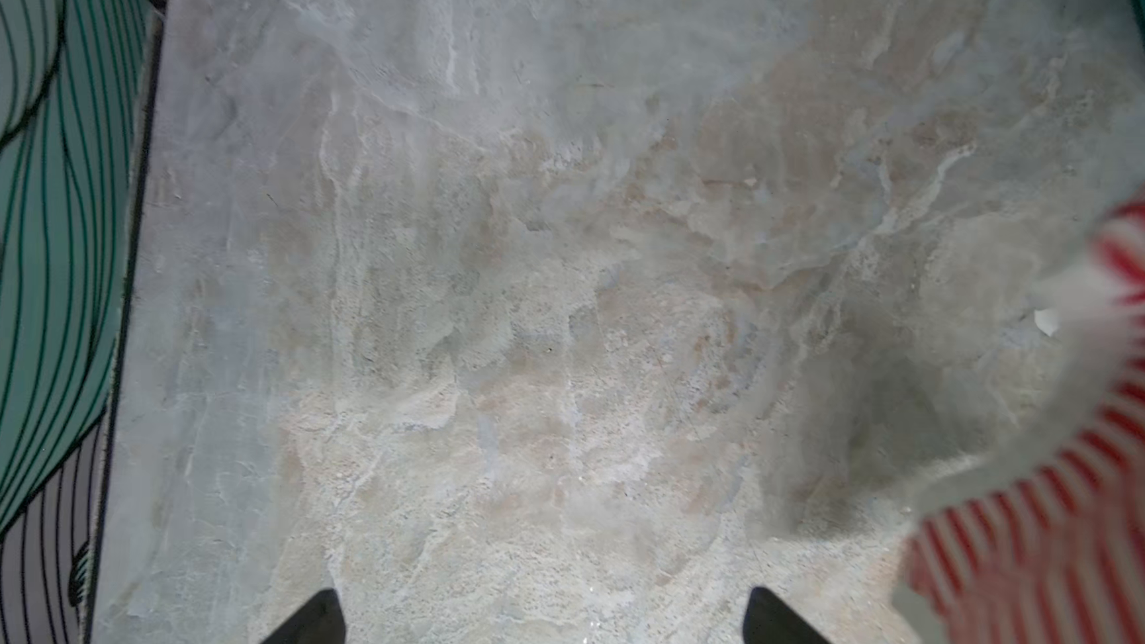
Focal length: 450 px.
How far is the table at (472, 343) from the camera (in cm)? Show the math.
Real span: about 55.3 cm
Edge pixels: (128, 343), (1060, 343)
Span in pixels = 1060 - 128 = 932 px
Distance from the camera = focal length * real span / span in pixels = 450 * 55.3 / 932 = 26.7 cm
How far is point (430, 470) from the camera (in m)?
0.250
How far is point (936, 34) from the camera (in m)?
0.305
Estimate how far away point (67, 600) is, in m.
0.249
